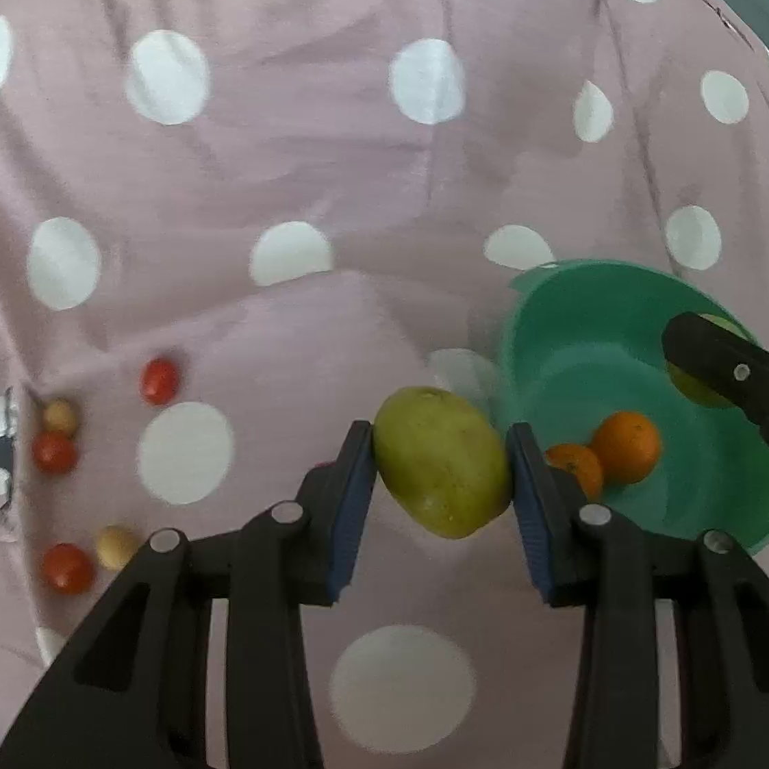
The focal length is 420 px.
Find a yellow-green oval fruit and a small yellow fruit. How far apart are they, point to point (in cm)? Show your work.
Yellow-green oval fruit: at (439, 454), depth ≈ 10.2 cm
Small yellow fruit: at (116, 544), depth ≈ 15.0 cm
Difference across the image ≈ 19.4 cm
Depth difference = 15.0 − 10.2 = 4.8 cm
Distance = √(difference across the image² + depth difference²) = √(19.4² + 4.8²) = 20.0 cm
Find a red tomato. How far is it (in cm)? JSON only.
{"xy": [161, 373], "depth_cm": 22.8}
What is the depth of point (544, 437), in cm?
25.6
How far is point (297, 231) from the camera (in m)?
0.323
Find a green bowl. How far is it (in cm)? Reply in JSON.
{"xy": [580, 355], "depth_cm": 29.9}
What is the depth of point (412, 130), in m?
0.310
